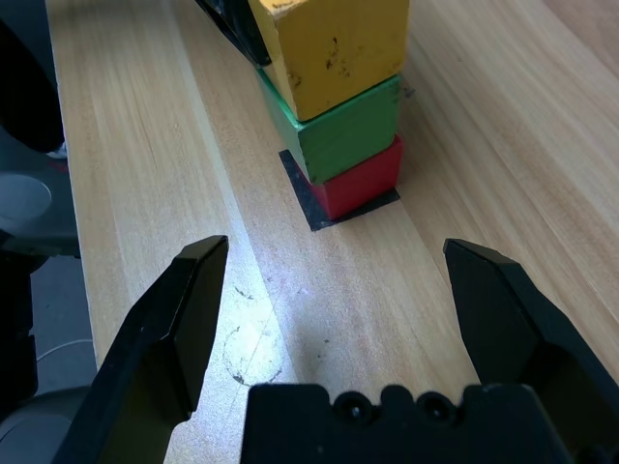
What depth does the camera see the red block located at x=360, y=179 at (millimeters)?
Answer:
173mm.
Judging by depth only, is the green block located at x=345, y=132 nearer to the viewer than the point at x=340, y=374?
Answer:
Yes.
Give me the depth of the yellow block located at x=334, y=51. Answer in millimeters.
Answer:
107mm.
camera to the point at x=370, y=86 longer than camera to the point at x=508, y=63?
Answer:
No.
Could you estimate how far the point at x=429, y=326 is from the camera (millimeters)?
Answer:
171mm.
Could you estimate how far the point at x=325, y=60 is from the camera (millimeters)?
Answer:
108mm.
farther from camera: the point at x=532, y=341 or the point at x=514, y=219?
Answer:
The point at x=514, y=219.
